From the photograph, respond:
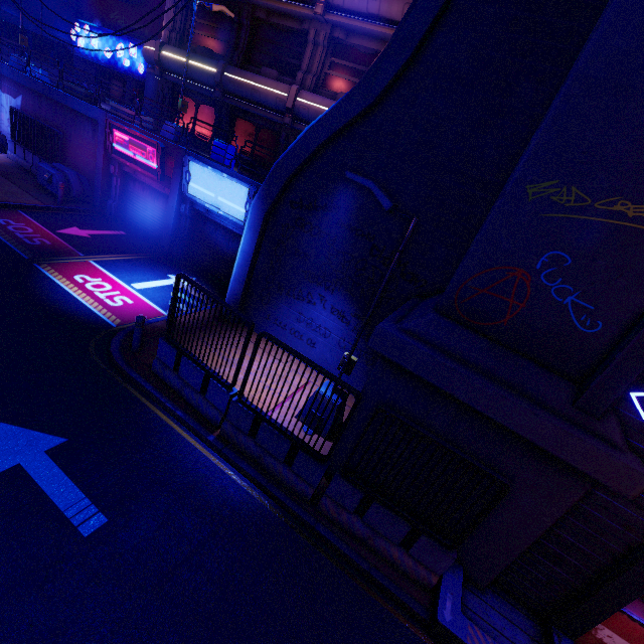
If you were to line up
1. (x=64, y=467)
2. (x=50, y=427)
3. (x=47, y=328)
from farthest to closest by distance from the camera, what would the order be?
(x=47, y=328), (x=50, y=427), (x=64, y=467)

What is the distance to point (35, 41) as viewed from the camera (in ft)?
85.8

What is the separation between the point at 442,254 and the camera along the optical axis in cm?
846

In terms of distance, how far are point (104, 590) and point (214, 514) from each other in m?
1.82

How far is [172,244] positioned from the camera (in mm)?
15336

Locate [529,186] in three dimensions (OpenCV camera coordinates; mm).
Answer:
(3189, -2077, 4941)

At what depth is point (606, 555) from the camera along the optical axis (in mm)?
5562

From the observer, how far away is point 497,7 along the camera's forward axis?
22.6 ft

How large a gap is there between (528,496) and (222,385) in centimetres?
629

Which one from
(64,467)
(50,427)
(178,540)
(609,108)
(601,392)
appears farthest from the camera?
(50,427)

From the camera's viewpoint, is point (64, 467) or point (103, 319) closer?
point (64, 467)

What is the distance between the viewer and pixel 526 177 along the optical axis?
4934mm

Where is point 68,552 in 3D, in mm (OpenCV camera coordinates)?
(-3770, 3440, 4797)

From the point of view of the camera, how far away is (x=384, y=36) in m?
14.5

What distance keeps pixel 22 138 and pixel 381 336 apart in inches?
961

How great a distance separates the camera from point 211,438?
7.22 m

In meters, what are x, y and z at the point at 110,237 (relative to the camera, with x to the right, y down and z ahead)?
(-9.83, -3.90, 14.95)

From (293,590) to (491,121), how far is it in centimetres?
1028

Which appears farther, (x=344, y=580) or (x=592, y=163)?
(x=344, y=580)

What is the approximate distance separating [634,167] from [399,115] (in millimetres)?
5422

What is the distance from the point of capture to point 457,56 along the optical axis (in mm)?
7383

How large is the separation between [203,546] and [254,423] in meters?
2.30

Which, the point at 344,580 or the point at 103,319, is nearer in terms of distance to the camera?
the point at 344,580
